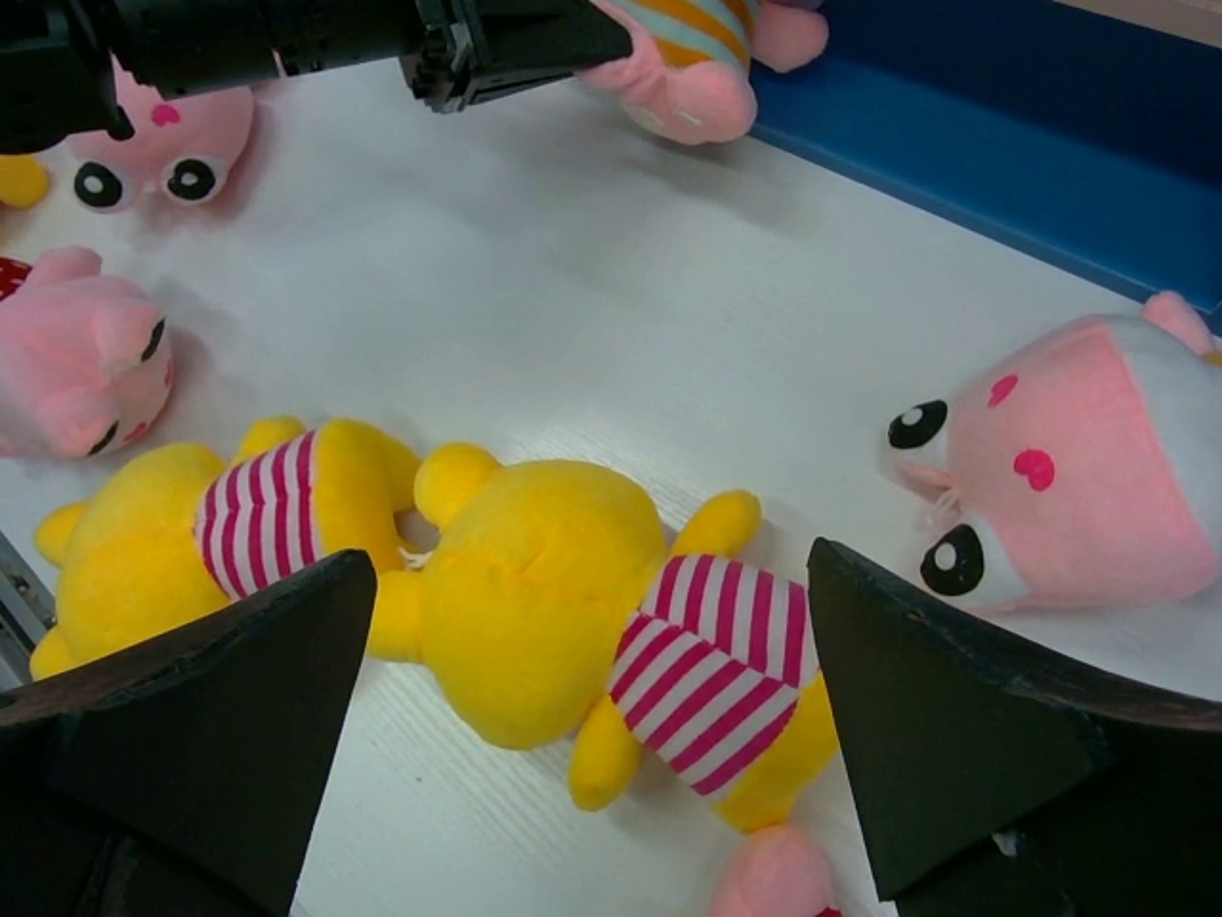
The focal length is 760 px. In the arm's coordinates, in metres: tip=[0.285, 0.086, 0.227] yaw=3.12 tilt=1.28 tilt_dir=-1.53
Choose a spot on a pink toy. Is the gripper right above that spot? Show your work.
Pink toy: at (86, 363)
Where the gripper would land: (685, 658)
Error right in the image ≈ -0.310 m
Error up in the image ≈ 0.166 m
Image right, in the arm's axes = (cos(yaw), sin(yaw)) = (cos(3.12), sin(3.12)) = (-1.000, 0.022)
Image up, in the arm's axes = (-sin(yaw), cos(yaw)) = (-0.022, -1.000)
Move = error right * image right + error up * image up = -0.310 * (-1.000, 0.022) + 0.166 * (-0.022, -1.000) = (0.306, -0.173) m
Goal = tip + move = (0.285, 0.086) + (0.306, -0.173) = (0.591, -0.087) m
Distance to move = sqrt(0.306^2 + (-0.173)^2) = 0.352 m
Lined up (within 0.02 m)? 0.352 >= 0.02, so no
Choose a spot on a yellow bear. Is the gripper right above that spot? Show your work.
Yellow bear: at (180, 535)
Where the gripper would land: (685, 658)
Error right in the image ≈ -0.221 m
Error up in the image ≈ 0.062 m
Image right, in the arm's axes = (cos(yaw), sin(yaw)) = (cos(3.12), sin(3.12)) = (-1.000, 0.022)
Image up, in the arm's axes = (-sin(yaw), cos(yaw)) = (-0.022, -1.000)
Move = error right * image right + error up * image up = -0.221 * (-1.000, 0.022) + 0.062 * (-0.022, -1.000) = (0.220, -0.067) m
Goal = tip + move = (0.285, 0.086) + (0.220, -0.067) = (0.505, 0.019) m
Distance to move = sqrt(0.220^2 + (-0.067)^2) = 0.230 m
Lined up (within 0.02 m)? 0.230 >= 0.02, so no
